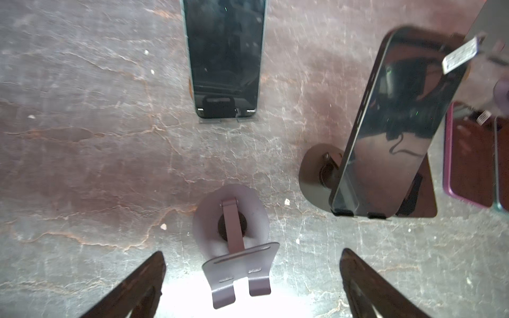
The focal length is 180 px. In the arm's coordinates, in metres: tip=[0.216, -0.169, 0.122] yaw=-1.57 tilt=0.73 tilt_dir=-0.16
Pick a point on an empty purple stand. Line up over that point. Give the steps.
Empty purple stand: pixel (234, 264)
Where the gripper would land: (237, 235)
Gap right in the picture ≈ -0.005 m
Gap up in the picture ≈ -0.014 m
Picture right, in the arm's axes = (cos(yaw), sin(yaw)) = (cos(-1.57), sin(-1.57)) = (0.001, -1.000)
Picture up, in the arm's axes = (-sin(yaw), cos(yaw)) = (1.000, 0.001)
Move = gap right × picture right + gap up × picture up = -0.005 × (0.001, -1.000) + (-0.014) × (1.000, 0.001) = (-0.014, 0.005) m
New position = tip + move = (0.216, -0.169) + (-0.014, 0.005) = (0.202, -0.164) m
Distance to move = √((-0.014)² + 0.005²) = 0.015 m
Lined up already (within 0.02 m)? 0.015 < 0.02, so yes
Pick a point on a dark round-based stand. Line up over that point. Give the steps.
Dark round-based stand: pixel (313, 170)
Where the gripper would land: (237, 235)
Gap right in the picture ≈ 0.100 m
Gap up in the picture ≈ 0.069 m
Picture right, in the arm's axes = (cos(yaw), sin(yaw)) = (cos(-1.57), sin(-1.57)) = (0.001, -1.000)
Picture up, in the arm's axes = (-sin(yaw), cos(yaw)) = (1.000, 0.001)
Move = gap right × picture right + gap up × picture up = 0.100 × (0.001, -1.000) + 0.069 × (1.000, 0.001) = (0.069, -0.100) m
New position = tip + move = (0.216, -0.169) + (0.069, -0.100) = (0.285, -0.269) m
Distance to move = √(0.069² + (-0.100)²) = 0.121 m
Lined up already (within 0.02 m)? 0.121 ≥ 0.02, so no
